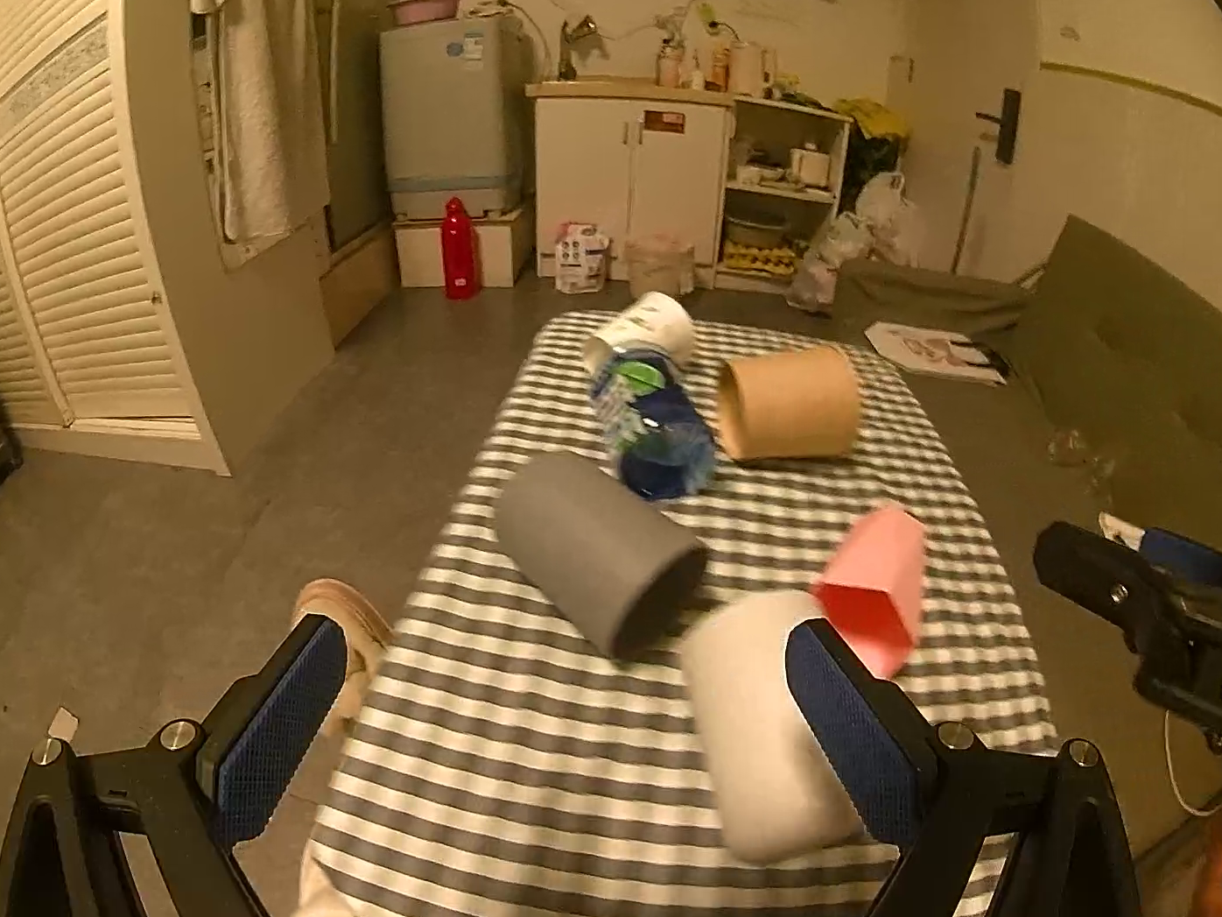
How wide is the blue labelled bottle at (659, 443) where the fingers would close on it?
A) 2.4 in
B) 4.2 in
A
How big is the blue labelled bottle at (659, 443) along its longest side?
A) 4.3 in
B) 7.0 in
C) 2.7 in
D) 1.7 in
A
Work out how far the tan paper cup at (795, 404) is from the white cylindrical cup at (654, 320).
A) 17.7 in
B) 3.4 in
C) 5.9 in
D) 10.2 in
C
